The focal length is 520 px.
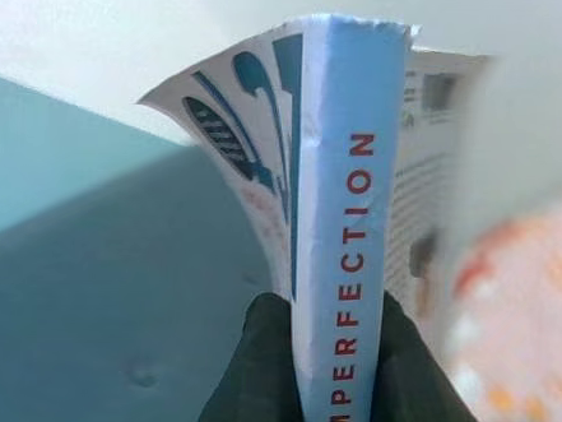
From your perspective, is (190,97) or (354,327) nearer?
(354,327)

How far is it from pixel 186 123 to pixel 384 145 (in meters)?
0.072

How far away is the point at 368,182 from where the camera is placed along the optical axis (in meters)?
0.067

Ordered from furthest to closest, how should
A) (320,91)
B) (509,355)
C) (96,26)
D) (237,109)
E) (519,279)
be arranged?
(96,26), (519,279), (509,355), (237,109), (320,91)

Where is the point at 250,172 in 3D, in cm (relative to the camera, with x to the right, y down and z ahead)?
(-0.7, -0.8, 11.2)

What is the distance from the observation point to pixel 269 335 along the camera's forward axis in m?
0.080

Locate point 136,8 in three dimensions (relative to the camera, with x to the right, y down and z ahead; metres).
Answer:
(-0.215, -0.303, 0.800)

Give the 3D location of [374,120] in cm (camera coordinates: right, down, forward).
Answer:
(1.2, -1.1, 6.6)

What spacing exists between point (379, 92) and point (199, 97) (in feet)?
0.191

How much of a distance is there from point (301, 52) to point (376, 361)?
0.043 metres

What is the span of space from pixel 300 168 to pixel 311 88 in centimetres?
1.0

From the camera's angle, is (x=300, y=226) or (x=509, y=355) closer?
(x=300, y=226)

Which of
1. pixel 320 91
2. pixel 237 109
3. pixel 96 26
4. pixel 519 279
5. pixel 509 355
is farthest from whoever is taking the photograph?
pixel 96 26

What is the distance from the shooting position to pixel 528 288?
0.412 metres

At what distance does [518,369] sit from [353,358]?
0.313 m

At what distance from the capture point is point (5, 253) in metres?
0.499

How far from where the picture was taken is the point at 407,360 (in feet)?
0.246

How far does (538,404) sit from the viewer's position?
0.301 m

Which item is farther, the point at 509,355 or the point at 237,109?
the point at 509,355

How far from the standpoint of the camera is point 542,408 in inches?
11.75

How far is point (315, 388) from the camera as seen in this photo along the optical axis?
0.072 meters

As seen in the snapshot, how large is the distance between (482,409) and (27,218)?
18.19 inches

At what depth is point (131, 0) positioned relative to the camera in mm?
790
